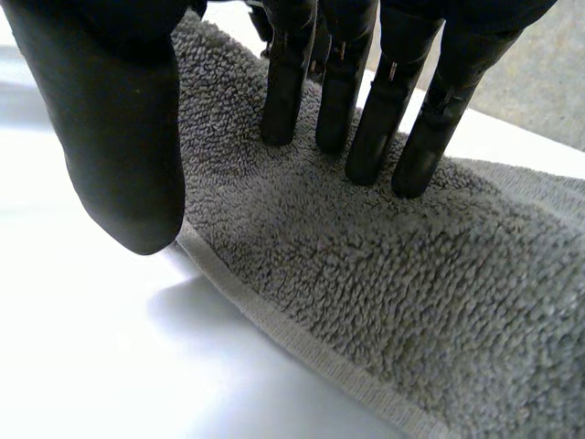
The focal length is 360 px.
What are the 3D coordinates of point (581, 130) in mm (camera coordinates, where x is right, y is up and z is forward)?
(482, 142, 588)

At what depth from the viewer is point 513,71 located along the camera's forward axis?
2.139ft

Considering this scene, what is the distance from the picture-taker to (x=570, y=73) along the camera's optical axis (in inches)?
23.16

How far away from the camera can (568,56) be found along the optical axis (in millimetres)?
587

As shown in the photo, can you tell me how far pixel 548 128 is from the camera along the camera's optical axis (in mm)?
622

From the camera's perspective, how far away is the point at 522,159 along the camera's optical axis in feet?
1.69

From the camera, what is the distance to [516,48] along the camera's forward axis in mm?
643

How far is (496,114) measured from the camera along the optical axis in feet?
2.24

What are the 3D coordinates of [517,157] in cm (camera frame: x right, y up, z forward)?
(33.3, 8.5, 52.0)

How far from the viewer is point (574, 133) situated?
1.955ft
